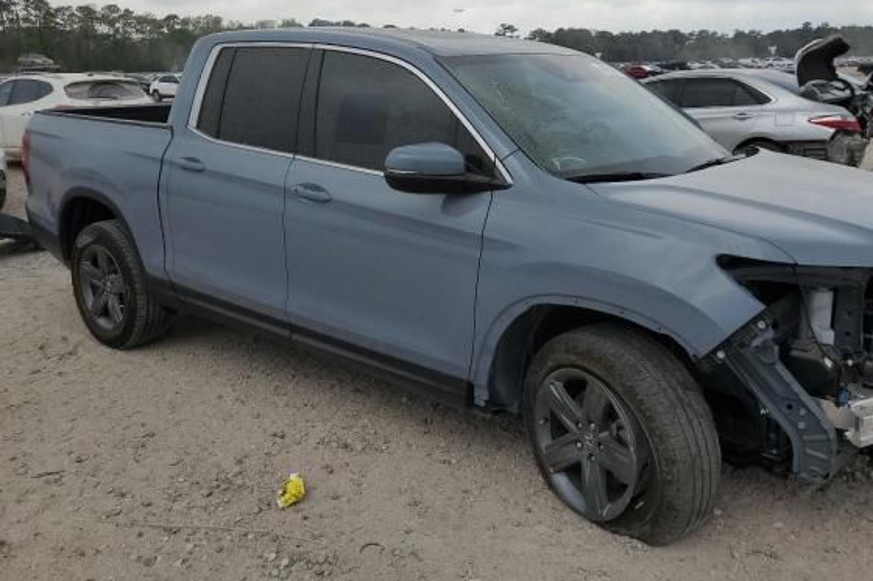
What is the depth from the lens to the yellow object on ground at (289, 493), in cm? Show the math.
Edge pixels: (291, 473), (291, 507)
Physical size across the line of sight ≈ 13.5 cm
Size in the image = 507 − 473 = 34 px
Focal length ≈ 830 px
Depth = focal length × physical size ÷ size in the image = 830 × 13.5 ÷ 34 = 329.6 cm
